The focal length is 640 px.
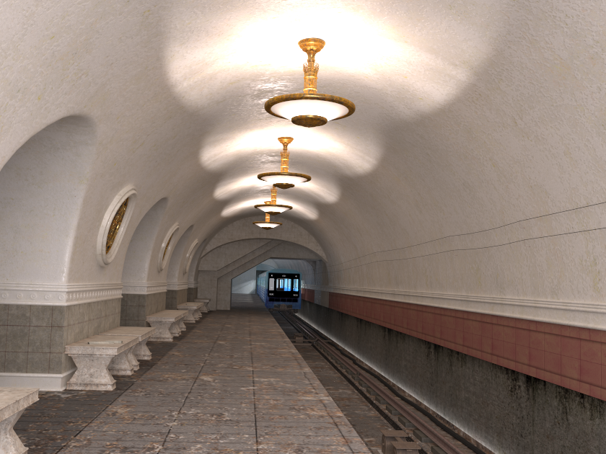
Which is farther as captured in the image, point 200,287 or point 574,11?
point 200,287

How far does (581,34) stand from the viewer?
5.05 metres

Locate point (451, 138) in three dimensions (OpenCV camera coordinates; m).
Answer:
(1.92, -1.16, 8.39)

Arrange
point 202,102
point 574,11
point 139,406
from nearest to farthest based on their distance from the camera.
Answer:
point 574,11 < point 139,406 < point 202,102

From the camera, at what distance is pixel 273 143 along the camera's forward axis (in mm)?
12342

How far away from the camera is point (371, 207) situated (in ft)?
47.7

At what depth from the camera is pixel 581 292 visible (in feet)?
22.1

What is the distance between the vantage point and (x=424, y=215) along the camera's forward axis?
37.6 feet

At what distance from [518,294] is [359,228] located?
29.8 ft

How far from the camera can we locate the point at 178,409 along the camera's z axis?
254 inches

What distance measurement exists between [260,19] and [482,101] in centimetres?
256

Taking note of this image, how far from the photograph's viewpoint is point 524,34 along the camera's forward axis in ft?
18.2

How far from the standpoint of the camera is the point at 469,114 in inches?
295

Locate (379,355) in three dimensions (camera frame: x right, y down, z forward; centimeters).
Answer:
(203, 341, 1699)

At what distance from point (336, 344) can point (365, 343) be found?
5570mm

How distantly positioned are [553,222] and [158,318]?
874 cm

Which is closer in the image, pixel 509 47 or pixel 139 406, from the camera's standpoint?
pixel 509 47

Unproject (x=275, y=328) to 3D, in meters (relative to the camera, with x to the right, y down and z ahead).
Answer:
(-0.78, 2.87, 17.93)

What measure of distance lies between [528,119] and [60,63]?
4490mm

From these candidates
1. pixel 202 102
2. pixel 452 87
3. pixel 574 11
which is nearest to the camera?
pixel 574 11

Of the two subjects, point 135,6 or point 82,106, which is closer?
point 135,6

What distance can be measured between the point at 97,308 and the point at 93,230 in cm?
138

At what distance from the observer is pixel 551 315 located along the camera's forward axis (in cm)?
737
